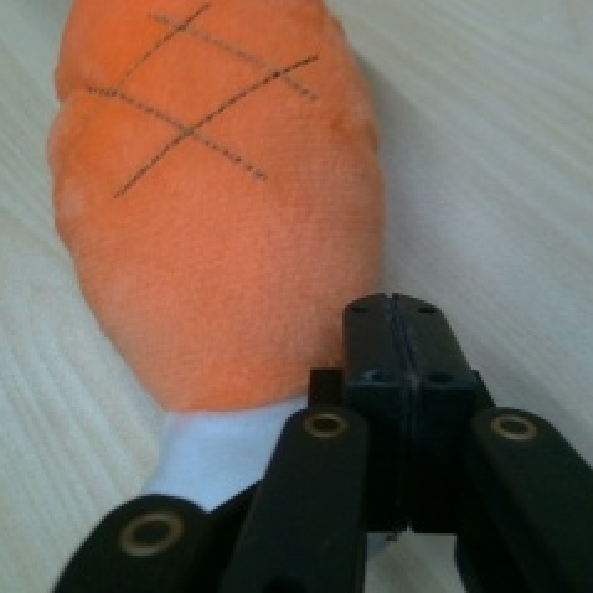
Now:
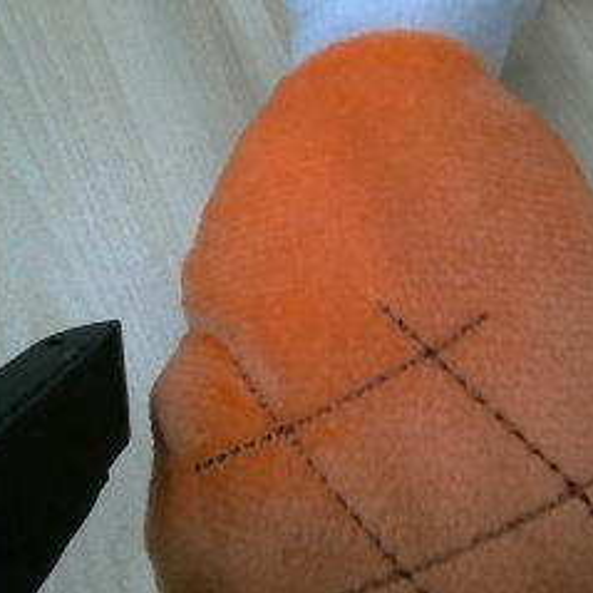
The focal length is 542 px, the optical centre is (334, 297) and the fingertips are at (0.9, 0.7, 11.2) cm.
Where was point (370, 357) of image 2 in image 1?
[148, 38]
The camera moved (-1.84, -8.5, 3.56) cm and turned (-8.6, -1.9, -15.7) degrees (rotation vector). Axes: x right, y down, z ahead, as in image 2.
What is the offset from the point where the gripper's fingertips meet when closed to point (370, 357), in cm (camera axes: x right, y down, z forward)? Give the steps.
Match in image 1: (148, 38)
Lens distortion: small
Without the rotation = (148, 38) rotated by (8.6, 1.9, 15.7) degrees = (246, -110)
Disparity in y = -110 - 357 = -467 px
Pixels from centre = -110 - 297 = -407 px
Depth = (focal length * move down - pixels from centre * move ahead) / disparity = (542 * (-8.5) - (-407) * 3.56) / (-467) = (-4607 - (-1448.92)) / (-467) = -3158.08 / (-467) = 6.8 cm
Right of the camera = (x - centre x) * depth / focal length = (370 - 334) * 6.8 / 542 = 0.5 cm
Down from the camera = (y - centre y) * depth / focal length = (357 - 297) * 6.8 / 542 = 0.8 cm
From the fingertips = (right, down, depth) - fingertips = (0.5, 0.8, 6.8) - (0.9, 0.7, 11.2) = (-0.4, 0.1, -4.4) cm
Is that point where the fingertips would close? maybe
